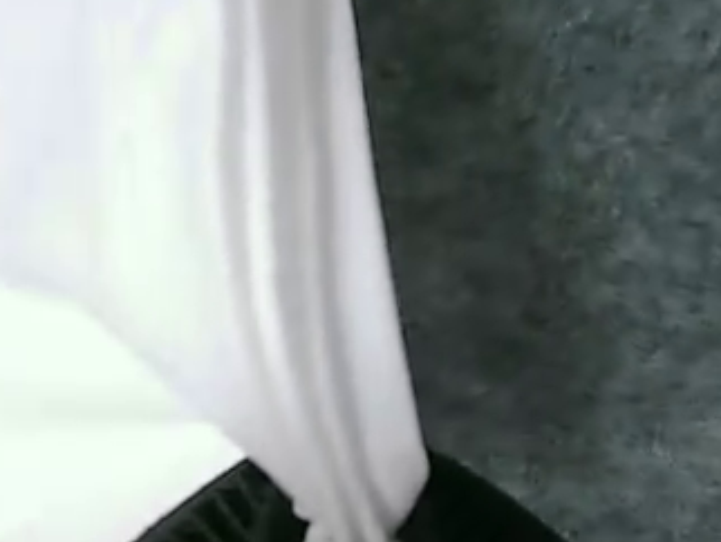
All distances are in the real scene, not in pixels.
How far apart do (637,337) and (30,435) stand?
10.3cm

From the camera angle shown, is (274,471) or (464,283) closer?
(274,471)

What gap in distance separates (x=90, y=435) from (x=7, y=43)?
61 millimetres

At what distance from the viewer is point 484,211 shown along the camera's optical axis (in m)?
0.170

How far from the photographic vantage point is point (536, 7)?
0.164m

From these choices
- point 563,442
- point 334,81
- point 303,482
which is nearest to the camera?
point 303,482

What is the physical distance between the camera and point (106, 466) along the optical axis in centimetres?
16.5

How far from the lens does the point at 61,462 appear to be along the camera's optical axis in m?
0.166

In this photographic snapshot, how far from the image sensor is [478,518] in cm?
11.5

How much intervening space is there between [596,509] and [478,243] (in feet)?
0.180

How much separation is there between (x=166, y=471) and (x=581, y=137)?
87mm

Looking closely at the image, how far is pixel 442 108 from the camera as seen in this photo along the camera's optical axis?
0.548ft

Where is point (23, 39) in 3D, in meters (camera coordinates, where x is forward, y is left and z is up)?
(0.156, 0.049, 0.034)

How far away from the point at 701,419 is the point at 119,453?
10.1 centimetres

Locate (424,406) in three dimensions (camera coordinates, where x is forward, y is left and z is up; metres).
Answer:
(0.178, -0.011, -0.024)

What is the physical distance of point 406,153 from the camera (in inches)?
6.63

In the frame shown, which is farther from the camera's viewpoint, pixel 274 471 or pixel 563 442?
pixel 563 442

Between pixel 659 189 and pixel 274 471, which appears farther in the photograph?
pixel 659 189

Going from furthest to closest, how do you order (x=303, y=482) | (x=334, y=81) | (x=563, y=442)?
1. (x=563, y=442)
2. (x=334, y=81)
3. (x=303, y=482)

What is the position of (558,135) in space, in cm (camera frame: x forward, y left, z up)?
(16.8, -3.3, 2.2)

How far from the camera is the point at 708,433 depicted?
0.586ft

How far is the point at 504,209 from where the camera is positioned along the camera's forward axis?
0.170 m
